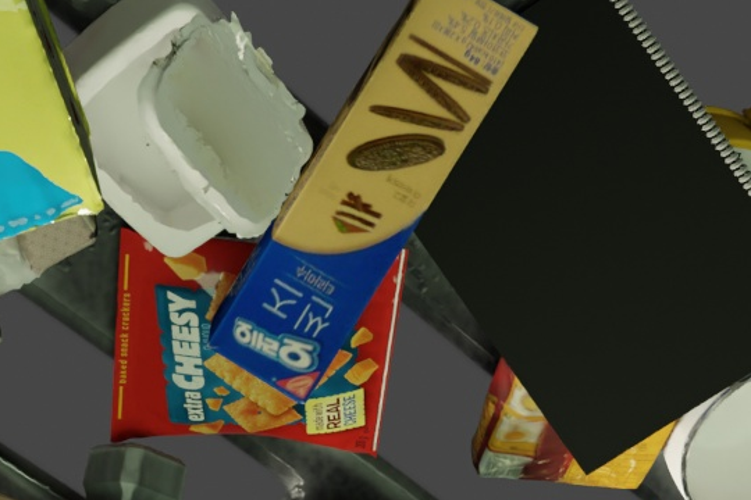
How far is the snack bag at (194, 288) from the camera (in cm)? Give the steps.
Opposite edges: (115, 342), (394, 342)
Real size ~ 14.6 cm
Size in the image = 394 - 115 = 279 px
Focal length ~ 1280 px
Distance = focal length * real size / size in the image = 1280 * 14.6 / 279 = 67.0 cm
